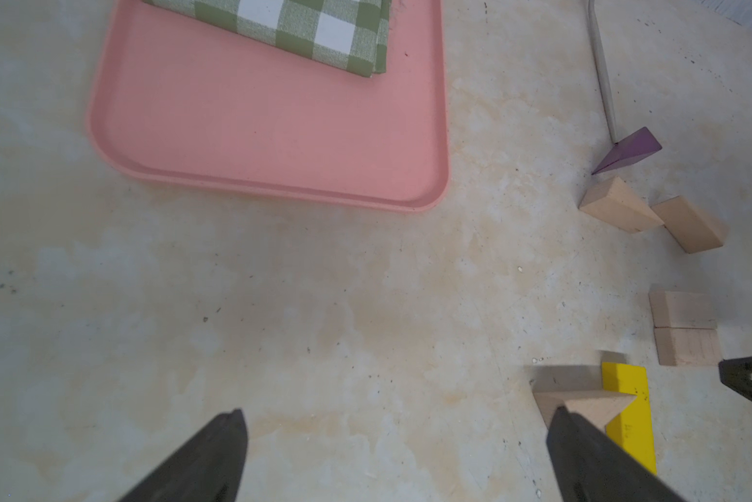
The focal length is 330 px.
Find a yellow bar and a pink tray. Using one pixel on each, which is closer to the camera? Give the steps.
Yellow bar: at (624, 377), depth ~ 24.2 cm
Pink tray: at (213, 110), depth ~ 20.7 cm
Depths: 20.7 < 24.2
Answer: pink tray
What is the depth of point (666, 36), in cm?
41.0
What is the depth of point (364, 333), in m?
0.206
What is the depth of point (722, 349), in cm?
30.2
